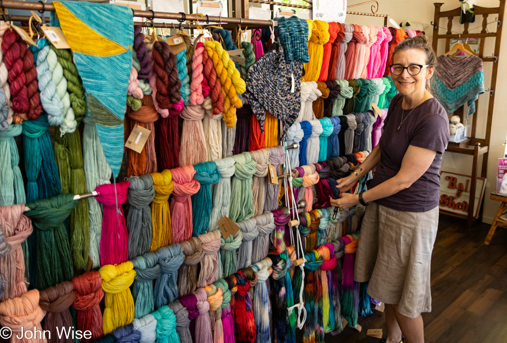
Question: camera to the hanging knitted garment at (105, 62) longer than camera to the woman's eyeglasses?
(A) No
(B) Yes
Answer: (A)

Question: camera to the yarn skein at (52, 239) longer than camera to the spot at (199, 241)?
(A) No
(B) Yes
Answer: (A)

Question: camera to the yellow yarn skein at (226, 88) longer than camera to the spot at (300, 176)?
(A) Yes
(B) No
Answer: (B)

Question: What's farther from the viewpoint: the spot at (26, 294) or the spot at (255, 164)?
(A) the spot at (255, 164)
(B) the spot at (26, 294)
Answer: (A)

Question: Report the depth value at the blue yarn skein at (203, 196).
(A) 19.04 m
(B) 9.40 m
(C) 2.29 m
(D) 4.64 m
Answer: (C)

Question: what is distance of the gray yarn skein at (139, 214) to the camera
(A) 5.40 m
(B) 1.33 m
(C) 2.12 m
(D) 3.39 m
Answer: (C)

